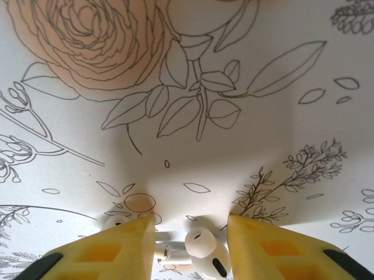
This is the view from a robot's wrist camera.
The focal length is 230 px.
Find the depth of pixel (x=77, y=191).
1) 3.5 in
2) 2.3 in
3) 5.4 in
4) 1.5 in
1)
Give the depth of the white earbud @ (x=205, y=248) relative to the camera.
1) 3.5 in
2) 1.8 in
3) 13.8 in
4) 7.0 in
1)
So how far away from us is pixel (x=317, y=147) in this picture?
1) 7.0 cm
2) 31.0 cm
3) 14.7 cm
1)
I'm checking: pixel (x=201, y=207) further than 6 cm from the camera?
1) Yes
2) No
1)
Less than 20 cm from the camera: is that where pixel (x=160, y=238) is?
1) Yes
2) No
1)
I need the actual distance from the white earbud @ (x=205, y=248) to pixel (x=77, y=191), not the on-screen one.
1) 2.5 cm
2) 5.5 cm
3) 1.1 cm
2)
